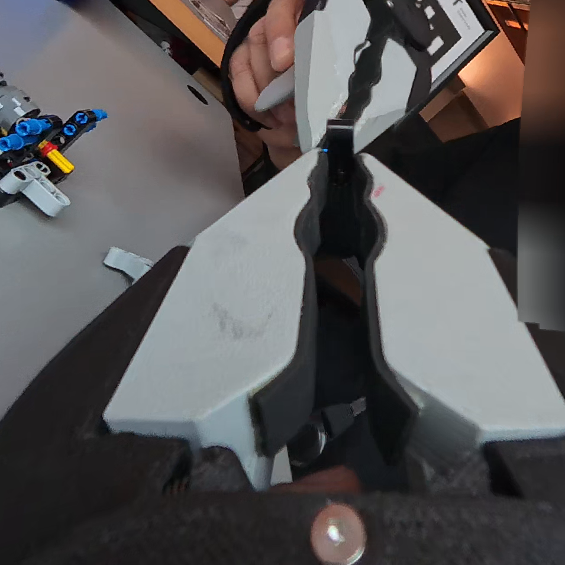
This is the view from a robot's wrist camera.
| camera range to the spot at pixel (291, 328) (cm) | 8.0 |
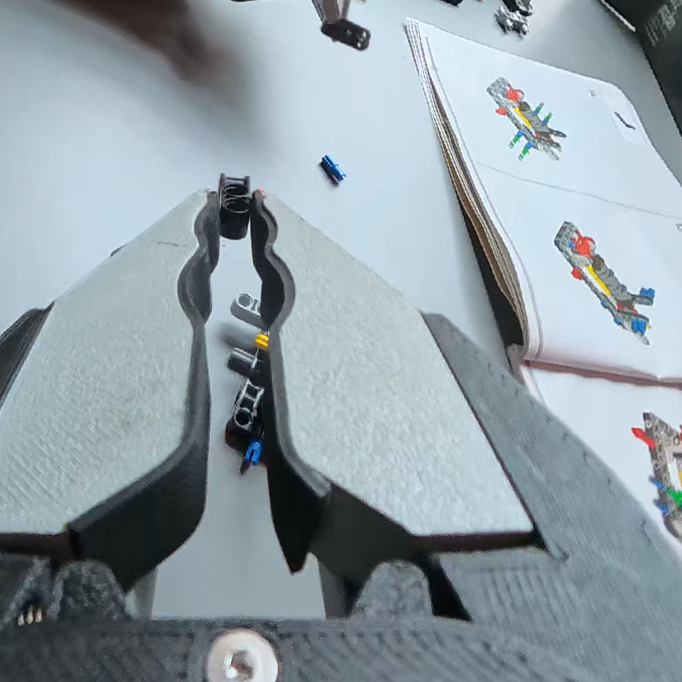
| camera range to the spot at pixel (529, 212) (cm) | 35.4 |
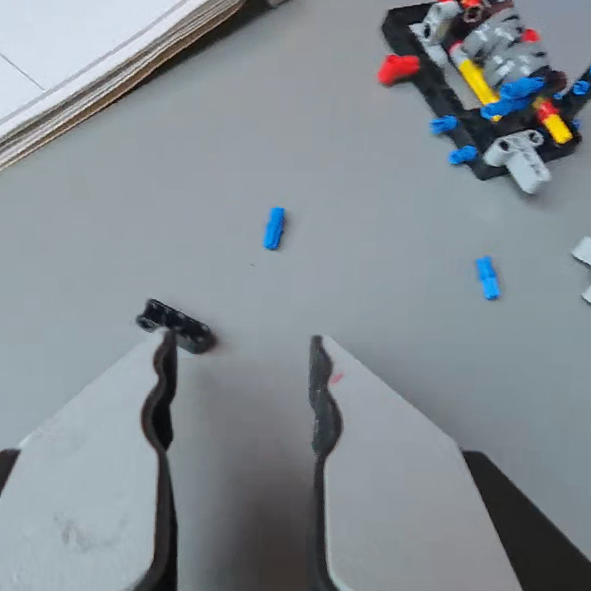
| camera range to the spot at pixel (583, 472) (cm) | 19.1 |
